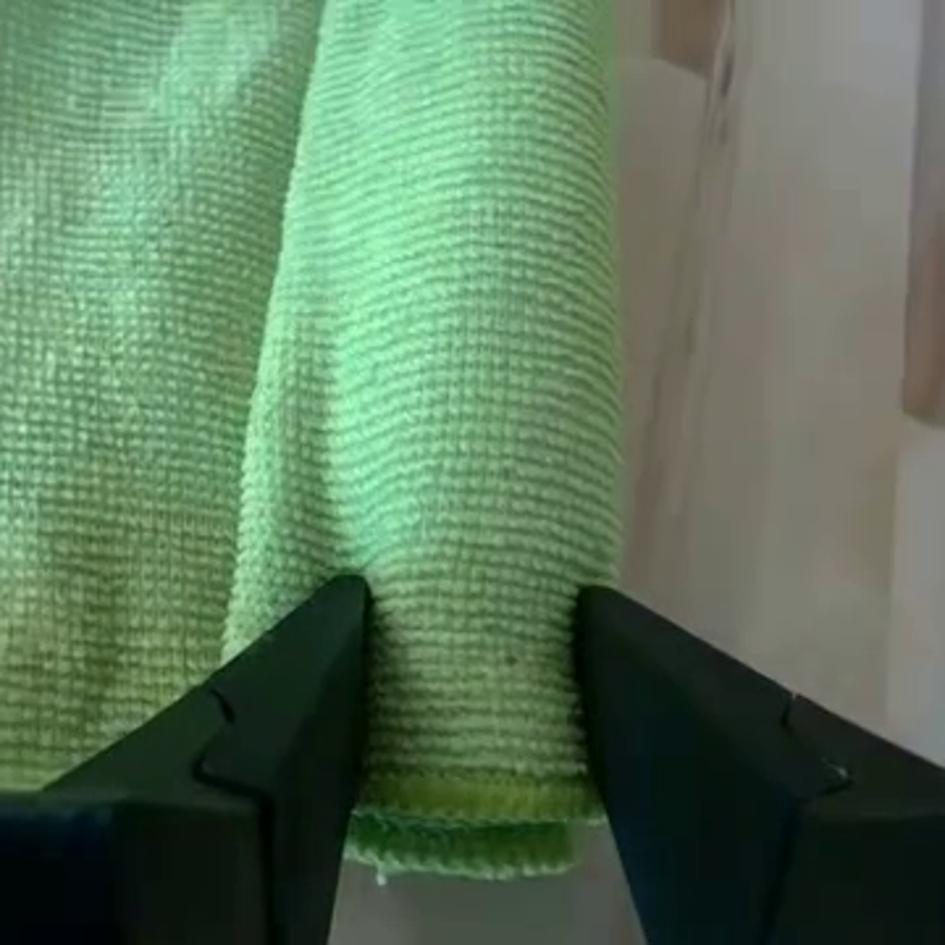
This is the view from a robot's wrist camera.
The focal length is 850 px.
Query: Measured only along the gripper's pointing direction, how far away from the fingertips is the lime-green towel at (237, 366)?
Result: 22 millimetres.
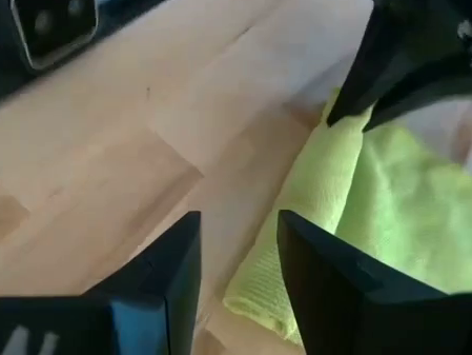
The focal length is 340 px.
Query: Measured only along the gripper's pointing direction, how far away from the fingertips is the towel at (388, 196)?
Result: 84 millimetres.
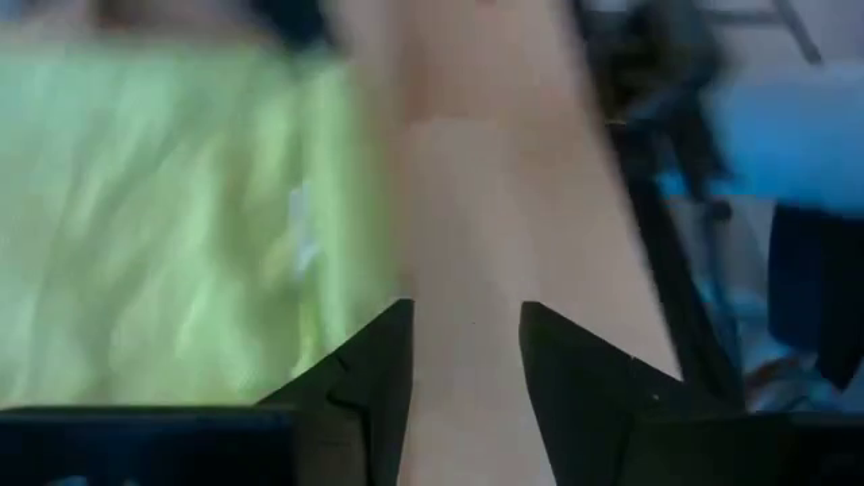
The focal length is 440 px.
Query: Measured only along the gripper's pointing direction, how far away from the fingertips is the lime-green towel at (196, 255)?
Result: 49 millimetres.
